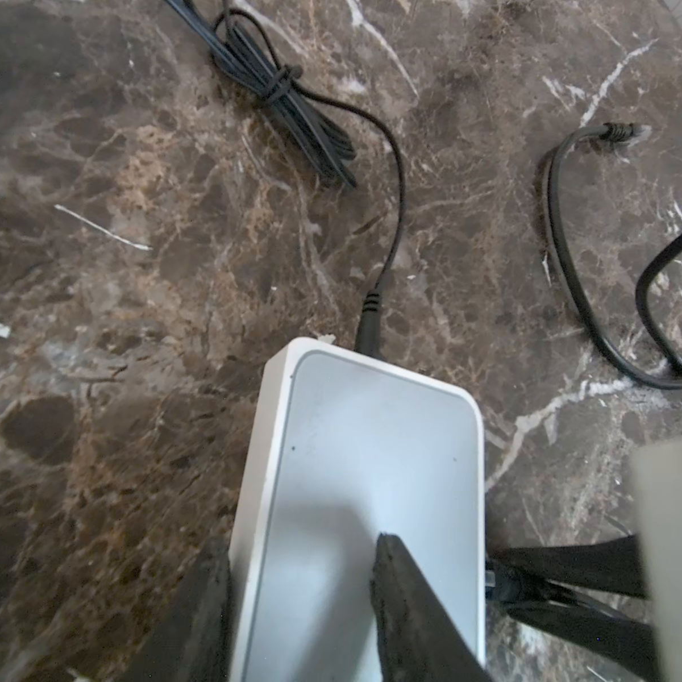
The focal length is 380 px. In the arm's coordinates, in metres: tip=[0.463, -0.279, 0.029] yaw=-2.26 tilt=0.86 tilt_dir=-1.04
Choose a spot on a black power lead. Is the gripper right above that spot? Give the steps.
Black power lead: at (270, 79)
Going straight down, the gripper lands at: (297, 561)
Error right in the image ≈ -0.007 m
Error up in the image ≈ 0.152 m
Image right, in the arm's axes = (cos(yaw), sin(yaw)) = (cos(-2.26), sin(-2.26)) = (-0.636, -0.772)
Image up, in the arm's axes = (-sin(yaw), cos(yaw)) = (0.772, -0.636)
Move = error right × image right + error up × image up = -0.007 × (-0.636, -0.772) + 0.152 × (0.772, -0.636) = (0.122, -0.091) m
New position = tip + move = (0.463, -0.279) + (0.122, -0.091) = (0.585, -0.370) m
Distance to move = √(0.122² + (-0.091)²) = 0.152 m
Lined up (within 0.02 m)? 0.152 ≥ 0.02, so no
